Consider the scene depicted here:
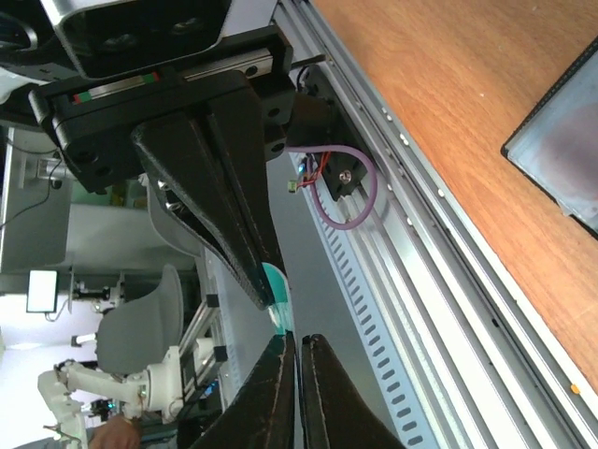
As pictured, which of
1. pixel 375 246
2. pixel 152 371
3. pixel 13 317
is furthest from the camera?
pixel 13 317

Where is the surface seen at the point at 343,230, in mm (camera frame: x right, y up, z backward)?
(53, -10, -414)

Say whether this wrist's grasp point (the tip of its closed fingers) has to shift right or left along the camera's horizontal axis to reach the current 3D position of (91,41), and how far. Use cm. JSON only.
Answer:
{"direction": "left", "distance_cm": 4.9}

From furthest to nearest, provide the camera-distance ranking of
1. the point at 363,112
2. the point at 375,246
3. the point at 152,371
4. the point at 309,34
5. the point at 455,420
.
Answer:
1. the point at 152,371
2. the point at 309,34
3. the point at 363,112
4. the point at 375,246
5. the point at 455,420

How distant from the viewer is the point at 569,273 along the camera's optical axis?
0.716ft

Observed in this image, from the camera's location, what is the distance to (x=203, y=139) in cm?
13.4

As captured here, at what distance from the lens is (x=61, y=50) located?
0.201 meters

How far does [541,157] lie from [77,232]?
10.993ft

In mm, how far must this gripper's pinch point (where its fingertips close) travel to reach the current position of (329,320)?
342

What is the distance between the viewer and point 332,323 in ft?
1.384

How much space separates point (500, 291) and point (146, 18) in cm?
27.4

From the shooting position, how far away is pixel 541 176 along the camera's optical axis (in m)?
0.223

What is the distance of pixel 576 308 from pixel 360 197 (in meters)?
0.219

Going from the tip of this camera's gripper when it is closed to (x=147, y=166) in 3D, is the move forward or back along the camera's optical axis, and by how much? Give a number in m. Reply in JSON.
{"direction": "forward", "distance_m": 0.043}

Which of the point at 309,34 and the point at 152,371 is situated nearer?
the point at 309,34

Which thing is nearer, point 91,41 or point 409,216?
point 91,41

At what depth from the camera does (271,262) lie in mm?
136

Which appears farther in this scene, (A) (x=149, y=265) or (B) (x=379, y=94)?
(A) (x=149, y=265)

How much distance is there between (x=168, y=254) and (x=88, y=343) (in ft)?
3.854

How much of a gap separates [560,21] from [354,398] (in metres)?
0.282

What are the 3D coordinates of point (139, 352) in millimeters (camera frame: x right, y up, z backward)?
(-604, -503, -1408)

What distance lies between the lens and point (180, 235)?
3.187 ft

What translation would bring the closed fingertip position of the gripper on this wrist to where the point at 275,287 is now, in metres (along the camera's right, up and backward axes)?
(-0.008, 0.010, -0.040)

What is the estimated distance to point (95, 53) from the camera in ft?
0.302

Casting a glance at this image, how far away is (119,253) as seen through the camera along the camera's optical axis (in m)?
3.148

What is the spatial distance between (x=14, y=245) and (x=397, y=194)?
878 mm

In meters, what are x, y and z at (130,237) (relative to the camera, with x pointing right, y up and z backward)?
(-1.416, -0.131, -3.123)
